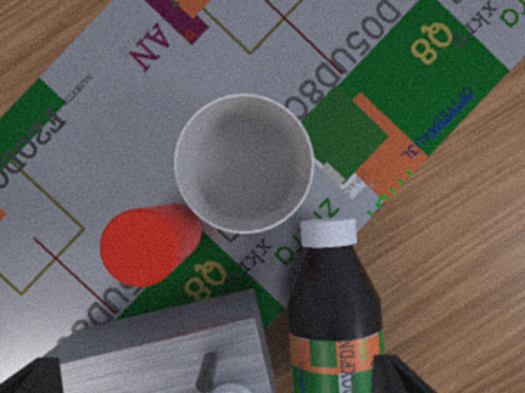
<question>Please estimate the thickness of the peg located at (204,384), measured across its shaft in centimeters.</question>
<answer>~0.7 cm.</answer>
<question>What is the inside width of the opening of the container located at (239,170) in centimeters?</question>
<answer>~6.6 cm.</answer>
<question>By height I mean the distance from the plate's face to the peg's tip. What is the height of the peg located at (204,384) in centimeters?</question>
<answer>~2.9 cm.</answer>
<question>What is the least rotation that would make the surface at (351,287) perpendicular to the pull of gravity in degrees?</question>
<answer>~30°.</answer>
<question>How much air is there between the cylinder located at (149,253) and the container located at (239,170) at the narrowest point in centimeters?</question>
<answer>~0.6 cm.</answer>
